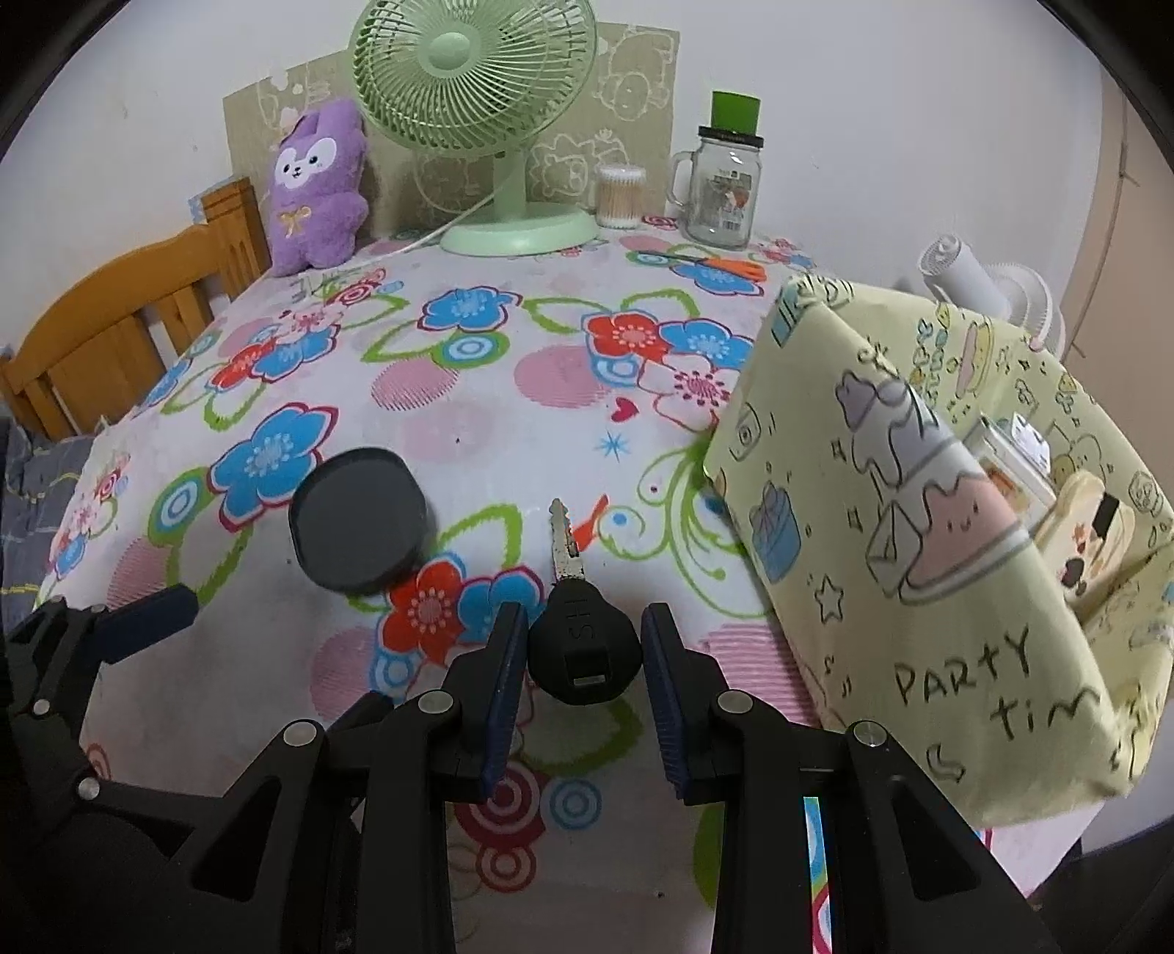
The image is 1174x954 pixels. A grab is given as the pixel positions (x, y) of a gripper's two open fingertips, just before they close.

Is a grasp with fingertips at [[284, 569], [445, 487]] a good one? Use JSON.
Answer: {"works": true}

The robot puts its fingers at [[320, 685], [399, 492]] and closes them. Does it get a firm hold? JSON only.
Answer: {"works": false, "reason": "finger_hits_object"}

